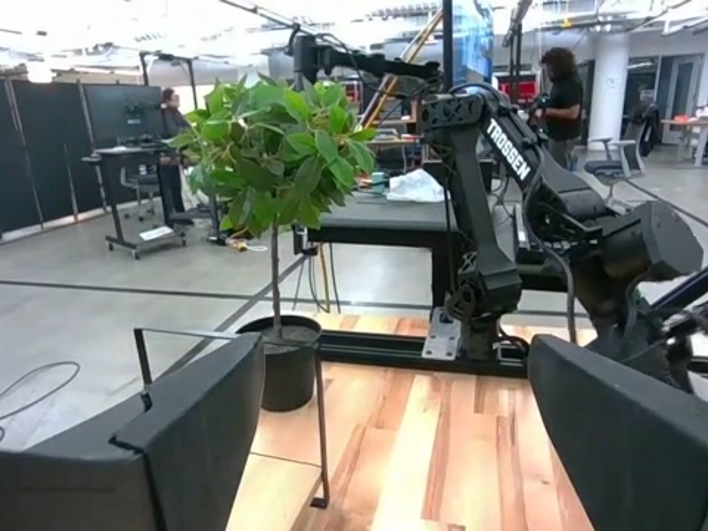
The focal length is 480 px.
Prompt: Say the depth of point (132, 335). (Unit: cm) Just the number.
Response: 284.4

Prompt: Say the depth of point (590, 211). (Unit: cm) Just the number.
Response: 50.9

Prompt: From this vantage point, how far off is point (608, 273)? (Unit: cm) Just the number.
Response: 48.1

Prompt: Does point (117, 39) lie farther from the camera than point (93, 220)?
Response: No.

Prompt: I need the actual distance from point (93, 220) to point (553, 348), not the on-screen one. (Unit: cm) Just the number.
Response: 626.8

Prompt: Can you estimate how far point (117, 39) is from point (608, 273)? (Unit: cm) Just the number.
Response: 555.2

